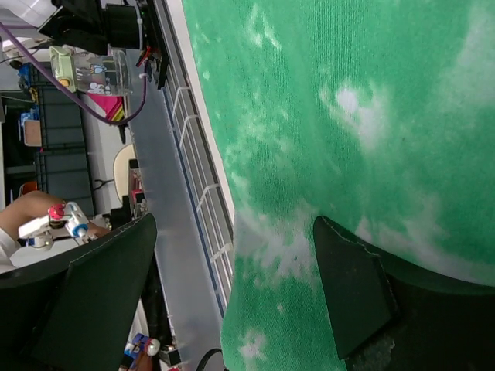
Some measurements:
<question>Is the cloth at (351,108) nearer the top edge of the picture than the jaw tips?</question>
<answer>Yes.</answer>
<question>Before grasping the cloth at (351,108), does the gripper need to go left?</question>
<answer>No</answer>
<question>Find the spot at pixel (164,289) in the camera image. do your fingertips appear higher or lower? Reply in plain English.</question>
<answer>In the camera image, the fingertips appear higher than the spot at pixel (164,289).</answer>
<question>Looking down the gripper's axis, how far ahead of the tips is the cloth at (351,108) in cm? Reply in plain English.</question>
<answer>2.2 centimetres or so.</answer>
